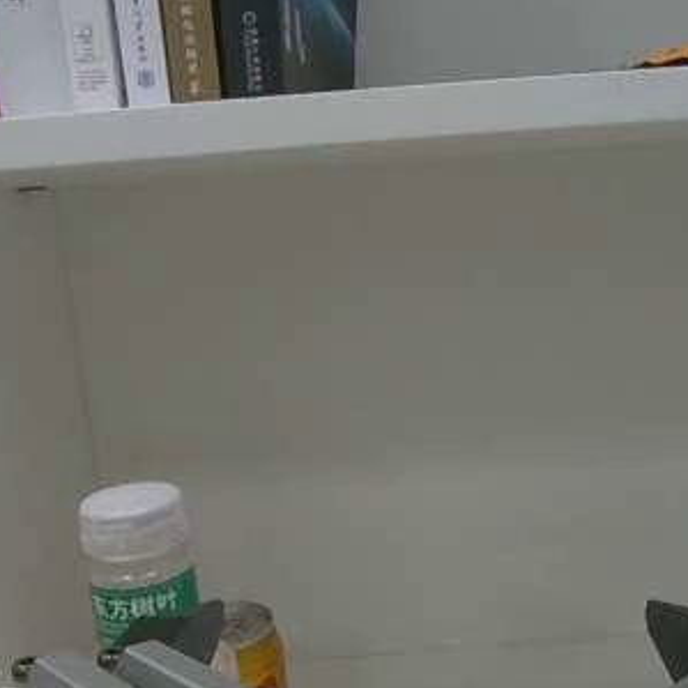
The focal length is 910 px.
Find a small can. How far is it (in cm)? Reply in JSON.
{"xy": [251, 650], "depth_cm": 46.1}
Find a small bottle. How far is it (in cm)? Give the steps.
Position in the image: (134, 525)
Endpoints: (85, 570), (190, 552)
Span in pixels = sqrt((190 - 85)^2 + (570 - 552)^2) = 107 px
Real span: about 3.8 cm
Depth = focal length * real span / span in pixels = 910 * 3.8 / 107 = 32.3 cm
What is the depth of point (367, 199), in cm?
55.4
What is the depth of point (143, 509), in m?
0.336
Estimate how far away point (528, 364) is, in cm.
57.8
